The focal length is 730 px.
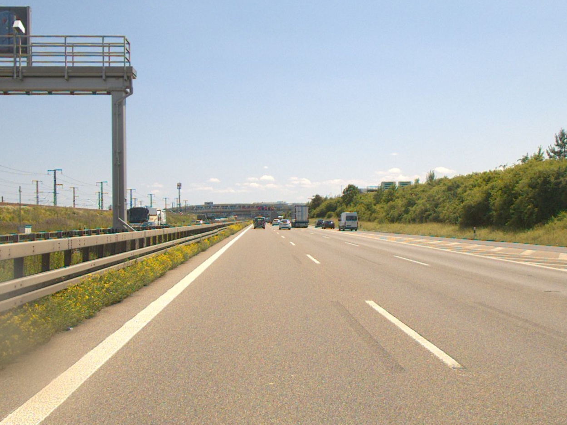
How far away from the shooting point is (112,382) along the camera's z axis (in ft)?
22.0

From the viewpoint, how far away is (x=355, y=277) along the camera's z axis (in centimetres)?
1866

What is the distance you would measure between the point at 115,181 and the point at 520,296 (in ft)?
47.6

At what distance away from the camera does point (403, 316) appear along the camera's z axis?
11.4m

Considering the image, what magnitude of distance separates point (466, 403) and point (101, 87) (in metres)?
20.7

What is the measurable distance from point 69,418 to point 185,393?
1.11 metres

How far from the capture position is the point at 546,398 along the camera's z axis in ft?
20.4

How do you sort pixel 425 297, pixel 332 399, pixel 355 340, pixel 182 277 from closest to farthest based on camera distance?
pixel 332 399 → pixel 355 340 → pixel 425 297 → pixel 182 277

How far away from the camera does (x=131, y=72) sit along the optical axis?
24.3 meters

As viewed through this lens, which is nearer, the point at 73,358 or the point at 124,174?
the point at 73,358

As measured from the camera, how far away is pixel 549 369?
24.3 ft

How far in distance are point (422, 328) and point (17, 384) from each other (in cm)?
558

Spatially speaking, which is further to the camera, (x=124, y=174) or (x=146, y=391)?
(x=124, y=174)

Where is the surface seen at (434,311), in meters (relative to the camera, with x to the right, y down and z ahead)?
(2.47, 1.55, 11.98)

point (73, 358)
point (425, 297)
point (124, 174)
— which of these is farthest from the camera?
point (124, 174)

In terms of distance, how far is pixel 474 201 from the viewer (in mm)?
73967

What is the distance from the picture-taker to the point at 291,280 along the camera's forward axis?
1769cm

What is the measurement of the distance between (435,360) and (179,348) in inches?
114

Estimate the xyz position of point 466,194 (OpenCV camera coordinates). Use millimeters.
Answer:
(19171, -1780, 76958)

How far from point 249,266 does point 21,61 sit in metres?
10.3

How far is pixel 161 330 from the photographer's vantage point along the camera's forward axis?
9.76 meters

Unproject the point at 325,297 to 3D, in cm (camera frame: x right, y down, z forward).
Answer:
(79, 155, 1388)
